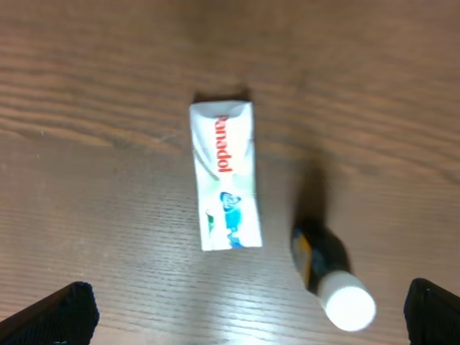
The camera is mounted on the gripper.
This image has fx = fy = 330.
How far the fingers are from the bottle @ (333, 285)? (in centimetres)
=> around 13.3 centimetres
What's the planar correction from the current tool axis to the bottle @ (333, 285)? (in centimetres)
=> 5.9 centimetres right, 8.0 centimetres down
